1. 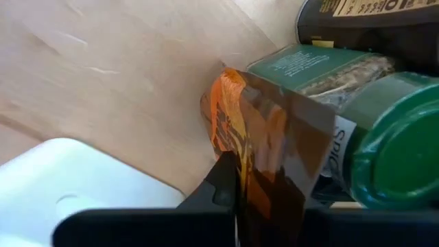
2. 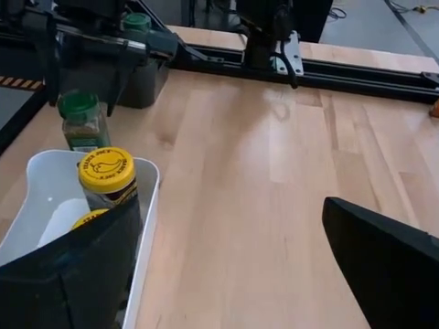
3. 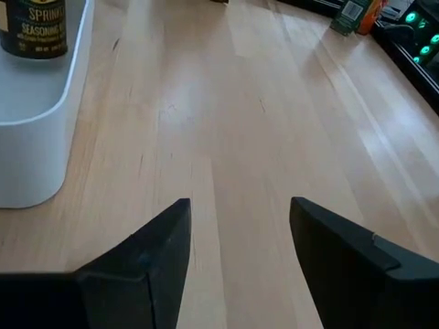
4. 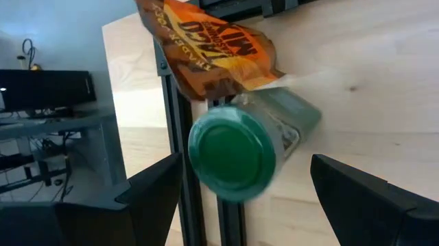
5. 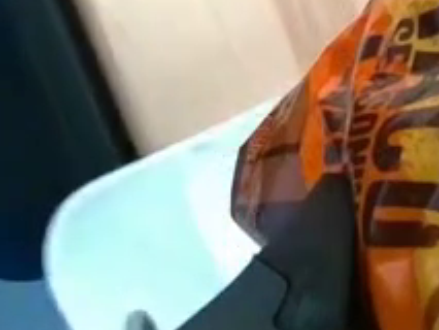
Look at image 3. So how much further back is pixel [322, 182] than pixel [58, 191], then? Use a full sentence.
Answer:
Taking pixel [58, 191] as the reference, pixel [322, 182] is farther away by 0.092 metres.
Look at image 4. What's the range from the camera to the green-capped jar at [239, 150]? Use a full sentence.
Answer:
The camera is separated from the green-capped jar at [239, 150] by 0.094 metres.
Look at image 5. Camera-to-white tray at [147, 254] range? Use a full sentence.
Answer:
The distance from the camera to the white tray at [147, 254] is 0.213 metres.
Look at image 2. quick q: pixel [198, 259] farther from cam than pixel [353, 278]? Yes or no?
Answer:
Yes
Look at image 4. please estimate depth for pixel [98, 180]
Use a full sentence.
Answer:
Pixel [98, 180] lies at roughly 1.742 metres from the camera.
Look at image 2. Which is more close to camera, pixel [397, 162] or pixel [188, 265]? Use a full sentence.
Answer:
Between pixel [188, 265] and pixel [397, 162], the nearer to the camera turns out to be pixel [188, 265].
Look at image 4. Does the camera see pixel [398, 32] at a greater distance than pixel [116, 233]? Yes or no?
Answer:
Yes
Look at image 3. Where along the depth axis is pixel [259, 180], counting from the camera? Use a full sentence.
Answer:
Pixel [259, 180] has a depth from the camera of 0.258 metres.
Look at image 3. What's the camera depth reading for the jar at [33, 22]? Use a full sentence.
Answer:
As far as I can tell, the jar at [33, 22] is 0.212 metres from the camera.
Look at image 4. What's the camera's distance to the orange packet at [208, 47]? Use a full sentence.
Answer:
Measured from the camera, the orange packet at [208, 47] is 0.127 metres away.
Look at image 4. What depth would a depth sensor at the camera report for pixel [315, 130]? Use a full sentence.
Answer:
The distance from the camera to pixel [315, 130] is 0.181 metres.
